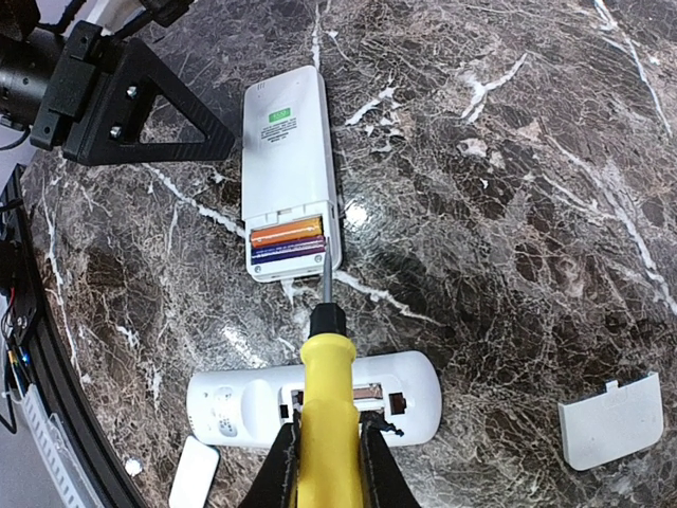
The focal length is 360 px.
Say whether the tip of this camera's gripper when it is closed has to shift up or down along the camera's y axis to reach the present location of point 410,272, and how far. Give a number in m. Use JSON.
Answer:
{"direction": "up", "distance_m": 0.043}

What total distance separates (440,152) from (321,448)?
0.164 meters

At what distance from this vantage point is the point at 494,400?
0.501 ft

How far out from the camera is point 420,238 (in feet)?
0.605

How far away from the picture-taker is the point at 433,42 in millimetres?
209

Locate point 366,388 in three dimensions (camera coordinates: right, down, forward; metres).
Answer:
(0.017, 0.061, 0.157)

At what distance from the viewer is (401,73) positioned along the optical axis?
212 millimetres

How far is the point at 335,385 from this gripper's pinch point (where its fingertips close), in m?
0.016

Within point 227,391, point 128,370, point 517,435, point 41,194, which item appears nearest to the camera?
point 517,435

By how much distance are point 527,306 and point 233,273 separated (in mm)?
168

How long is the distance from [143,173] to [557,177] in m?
0.303

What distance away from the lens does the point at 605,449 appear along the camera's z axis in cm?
11.8

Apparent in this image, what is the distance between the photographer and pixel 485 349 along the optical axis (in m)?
0.160

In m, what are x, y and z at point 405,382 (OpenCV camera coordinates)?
(0.035, 0.057, 0.153)

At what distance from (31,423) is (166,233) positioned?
11.10 inches

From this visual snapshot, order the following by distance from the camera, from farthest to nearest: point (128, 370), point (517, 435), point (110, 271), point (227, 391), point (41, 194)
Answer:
point (41, 194), point (110, 271), point (128, 370), point (227, 391), point (517, 435)

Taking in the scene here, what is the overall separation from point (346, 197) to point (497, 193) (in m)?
0.084

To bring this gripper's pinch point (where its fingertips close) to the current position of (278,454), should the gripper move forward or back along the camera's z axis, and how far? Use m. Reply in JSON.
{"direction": "back", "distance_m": 0.018}

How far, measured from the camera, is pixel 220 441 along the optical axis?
0.178 m

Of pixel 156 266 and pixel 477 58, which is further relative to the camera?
pixel 156 266

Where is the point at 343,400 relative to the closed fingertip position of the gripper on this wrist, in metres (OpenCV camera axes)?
(0.004, -0.010, 0.005)

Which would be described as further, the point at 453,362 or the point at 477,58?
the point at 477,58

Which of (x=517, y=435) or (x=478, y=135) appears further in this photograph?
(x=478, y=135)

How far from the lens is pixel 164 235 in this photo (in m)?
0.249

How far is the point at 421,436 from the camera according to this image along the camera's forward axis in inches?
5.81

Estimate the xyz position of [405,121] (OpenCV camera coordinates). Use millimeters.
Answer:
(46, -79, 203)

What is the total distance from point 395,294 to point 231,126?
0.559 ft
